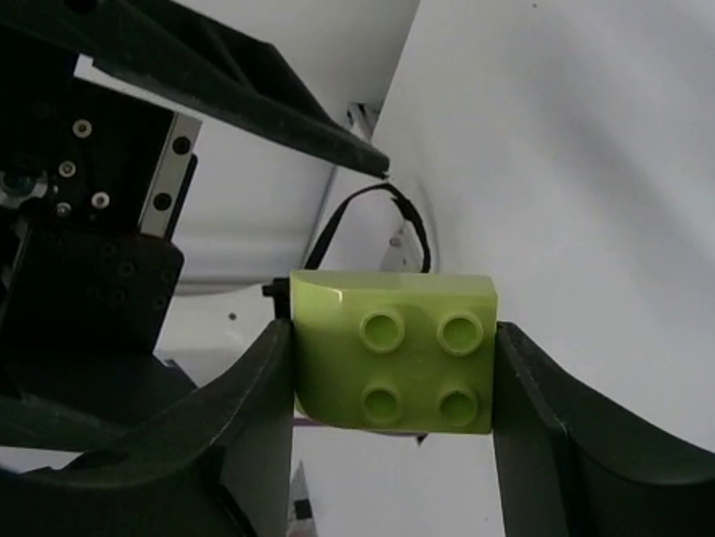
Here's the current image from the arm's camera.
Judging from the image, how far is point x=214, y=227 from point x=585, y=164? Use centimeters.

66.8 cm

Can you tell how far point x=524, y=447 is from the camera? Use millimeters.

101 mm

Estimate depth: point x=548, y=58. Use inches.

18.5 in

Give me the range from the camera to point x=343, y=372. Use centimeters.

13.6 cm

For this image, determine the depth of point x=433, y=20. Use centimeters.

64.3 cm

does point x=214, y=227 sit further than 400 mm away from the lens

yes

